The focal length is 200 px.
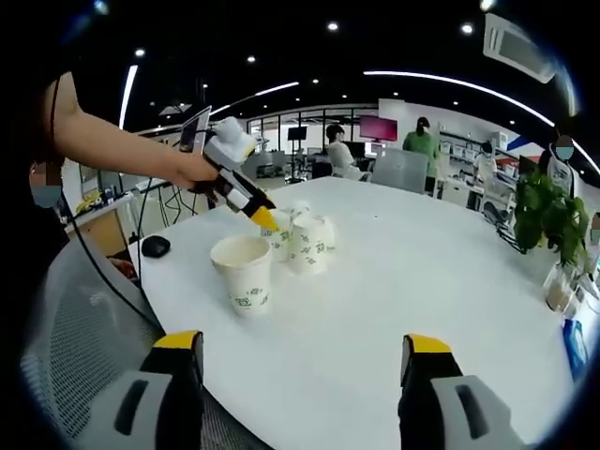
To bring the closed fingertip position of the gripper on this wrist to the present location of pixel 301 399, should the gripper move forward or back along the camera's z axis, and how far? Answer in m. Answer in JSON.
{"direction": "forward", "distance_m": 0.021}

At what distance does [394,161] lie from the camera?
141.9cm

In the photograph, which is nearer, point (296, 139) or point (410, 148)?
point (410, 148)

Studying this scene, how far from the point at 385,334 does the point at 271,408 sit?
0.164 metres

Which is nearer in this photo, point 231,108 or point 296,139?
point 296,139

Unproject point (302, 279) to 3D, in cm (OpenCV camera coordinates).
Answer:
(0.2, 6.5, 32.6)

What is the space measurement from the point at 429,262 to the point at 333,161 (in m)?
2.196

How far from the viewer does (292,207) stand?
1.554ft

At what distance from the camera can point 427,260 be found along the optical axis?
0.370 metres

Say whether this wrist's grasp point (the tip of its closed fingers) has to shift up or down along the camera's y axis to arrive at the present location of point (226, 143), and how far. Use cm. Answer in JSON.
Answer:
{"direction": "up", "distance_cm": 20.7}

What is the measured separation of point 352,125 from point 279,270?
566.8cm

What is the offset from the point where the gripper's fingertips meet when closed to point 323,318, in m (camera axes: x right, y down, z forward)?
(0.019, 0.048, 0.122)

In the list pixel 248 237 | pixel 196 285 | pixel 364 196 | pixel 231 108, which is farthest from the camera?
pixel 231 108

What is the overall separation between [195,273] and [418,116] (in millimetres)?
5553

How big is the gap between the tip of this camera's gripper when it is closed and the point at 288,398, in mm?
105

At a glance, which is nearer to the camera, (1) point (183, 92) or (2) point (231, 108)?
(1) point (183, 92)

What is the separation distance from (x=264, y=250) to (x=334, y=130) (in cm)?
231.5

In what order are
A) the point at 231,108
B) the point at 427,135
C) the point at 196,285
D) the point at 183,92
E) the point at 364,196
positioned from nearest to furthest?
the point at 196,285
the point at 364,196
the point at 427,135
the point at 183,92
the point at 231,108

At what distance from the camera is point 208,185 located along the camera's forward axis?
11.92 inches

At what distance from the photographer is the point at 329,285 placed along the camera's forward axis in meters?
0.311

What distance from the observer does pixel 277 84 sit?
141.83 inches

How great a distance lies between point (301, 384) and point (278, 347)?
2.20 inches

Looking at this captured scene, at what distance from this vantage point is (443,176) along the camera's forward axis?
7.159 ft

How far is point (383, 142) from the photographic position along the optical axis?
9.181ft

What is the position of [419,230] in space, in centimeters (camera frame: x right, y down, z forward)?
(35.1, -3.2, 51.2)

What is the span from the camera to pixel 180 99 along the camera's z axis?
127.29 inches

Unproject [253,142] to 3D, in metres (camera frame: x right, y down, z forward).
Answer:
(-0.079, -0.163, 0.294)
